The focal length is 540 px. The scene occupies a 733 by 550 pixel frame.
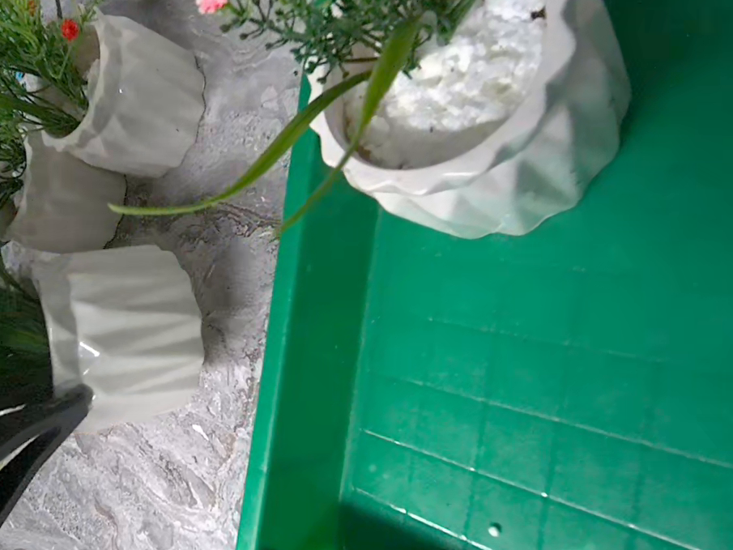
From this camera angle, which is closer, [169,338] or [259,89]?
[169,338]

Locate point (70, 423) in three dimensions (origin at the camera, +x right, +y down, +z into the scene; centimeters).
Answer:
(-13.1, 6.4, 21.9)

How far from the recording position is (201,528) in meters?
0.321

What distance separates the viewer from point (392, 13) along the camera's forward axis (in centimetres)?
16.1

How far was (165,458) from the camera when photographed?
0.339 m

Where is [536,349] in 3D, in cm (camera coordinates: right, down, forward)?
(6.1, 2.8, 24.8)

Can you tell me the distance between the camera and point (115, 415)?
0.250 meters

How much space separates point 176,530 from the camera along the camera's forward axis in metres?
0.329

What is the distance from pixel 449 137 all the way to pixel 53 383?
19.2 cm

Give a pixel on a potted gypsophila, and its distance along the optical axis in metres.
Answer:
(125, 330), 0.245 metres

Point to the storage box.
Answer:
(604, 431)

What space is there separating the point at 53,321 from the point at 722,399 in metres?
0.249

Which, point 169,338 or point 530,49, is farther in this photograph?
point 169,338

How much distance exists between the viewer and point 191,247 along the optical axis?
0.344 metres

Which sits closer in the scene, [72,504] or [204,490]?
[204,490]

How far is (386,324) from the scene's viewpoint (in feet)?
0.911

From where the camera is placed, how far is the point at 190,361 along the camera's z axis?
27.5 centimetres

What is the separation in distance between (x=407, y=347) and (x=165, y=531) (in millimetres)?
201

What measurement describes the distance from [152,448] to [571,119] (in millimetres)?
295
